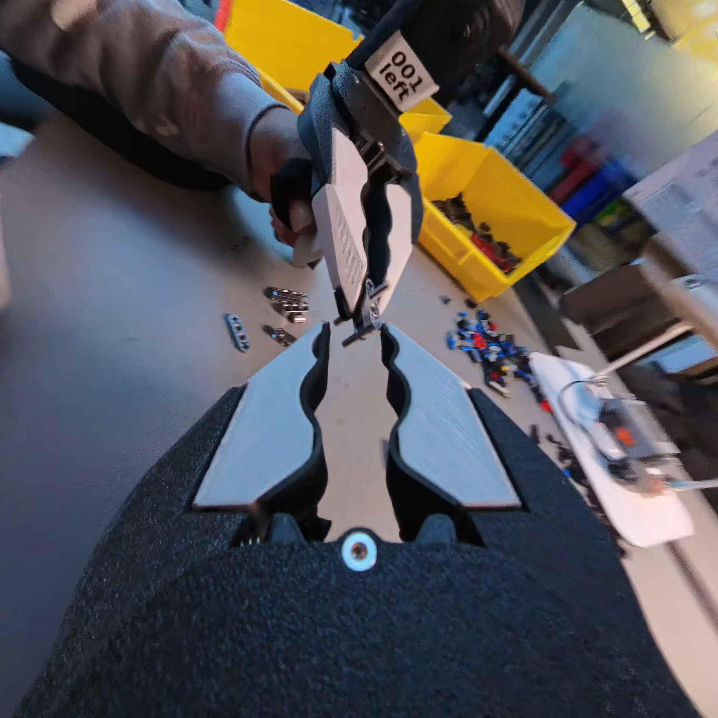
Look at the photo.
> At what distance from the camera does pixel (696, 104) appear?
299.1 cm
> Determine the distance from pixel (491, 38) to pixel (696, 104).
493.8 cm
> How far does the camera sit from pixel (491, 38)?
15.4 cm
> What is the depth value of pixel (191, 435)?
7.9 cm
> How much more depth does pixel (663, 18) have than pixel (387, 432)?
305.6 cm
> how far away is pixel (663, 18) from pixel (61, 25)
584.7 cm
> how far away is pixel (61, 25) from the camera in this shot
20.1 cm
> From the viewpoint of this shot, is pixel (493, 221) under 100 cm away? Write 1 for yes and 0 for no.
1
